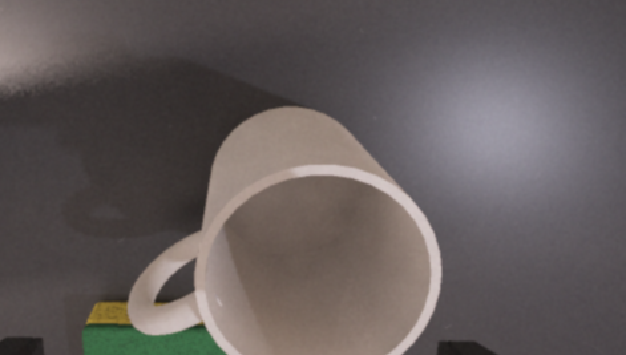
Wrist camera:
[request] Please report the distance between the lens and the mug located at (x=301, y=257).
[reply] 26.5 cm.
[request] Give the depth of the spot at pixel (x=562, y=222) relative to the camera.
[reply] 28.6 cm.
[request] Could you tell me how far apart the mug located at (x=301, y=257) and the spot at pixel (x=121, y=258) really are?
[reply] 8.8 cm.
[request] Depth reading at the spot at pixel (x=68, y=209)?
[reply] 25.1 cm.
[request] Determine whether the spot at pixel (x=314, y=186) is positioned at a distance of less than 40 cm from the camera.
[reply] Yes.
